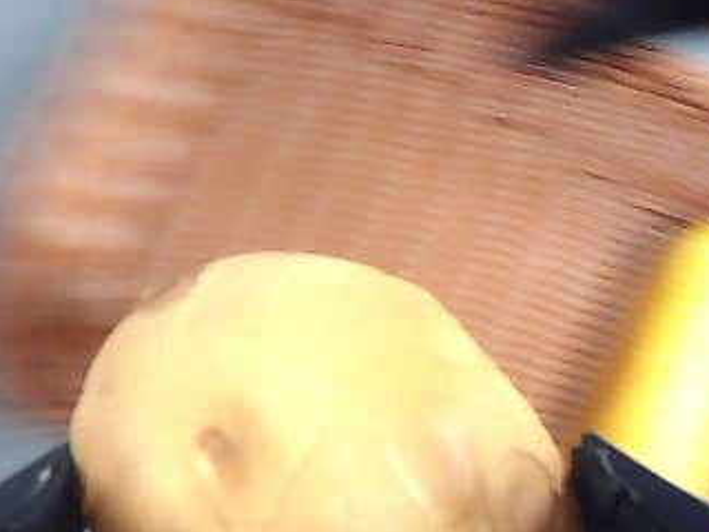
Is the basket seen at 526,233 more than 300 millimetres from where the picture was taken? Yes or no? yes
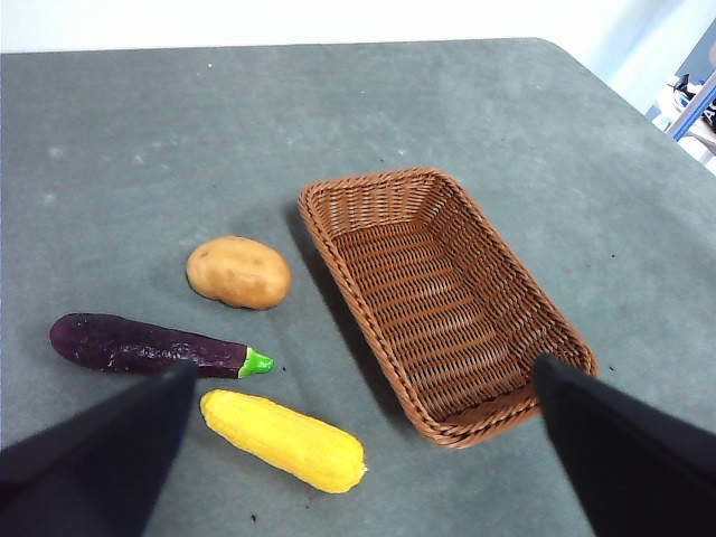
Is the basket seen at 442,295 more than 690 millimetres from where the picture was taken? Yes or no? no
